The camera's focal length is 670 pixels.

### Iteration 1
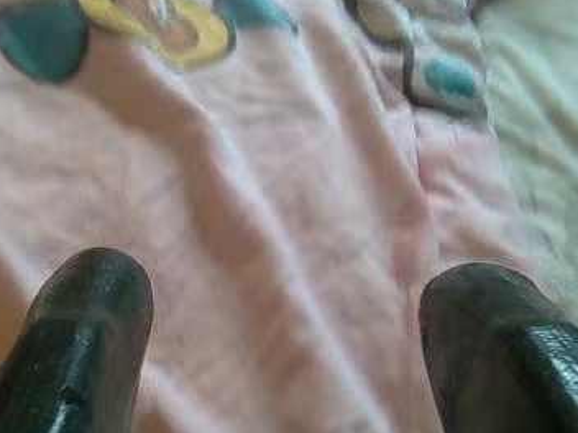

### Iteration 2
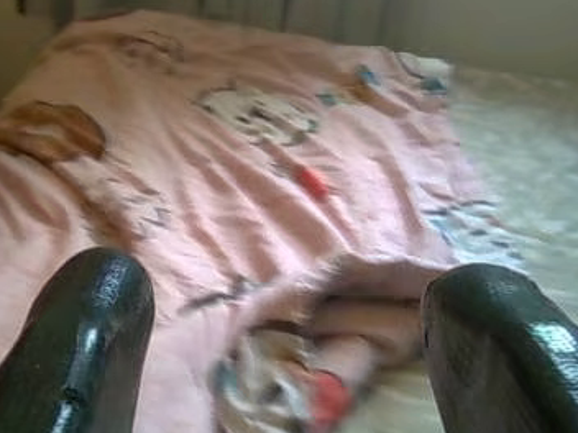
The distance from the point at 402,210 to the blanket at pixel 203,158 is two hundred sixty-five millimetres.
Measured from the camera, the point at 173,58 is one thousand one hundred millimetres away.
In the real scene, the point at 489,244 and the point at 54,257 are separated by five hundred ten millimetres, point to point.
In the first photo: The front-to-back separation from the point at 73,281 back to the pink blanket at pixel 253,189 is one hundred sixty-four millimetres.
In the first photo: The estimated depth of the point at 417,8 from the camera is three hundred eighty-one millimetres.
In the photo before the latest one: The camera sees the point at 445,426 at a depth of ninety-nine millimetres.
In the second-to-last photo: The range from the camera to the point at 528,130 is three hundred seventy-three millimetres.
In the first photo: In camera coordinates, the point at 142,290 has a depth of one hundred one millimetres.
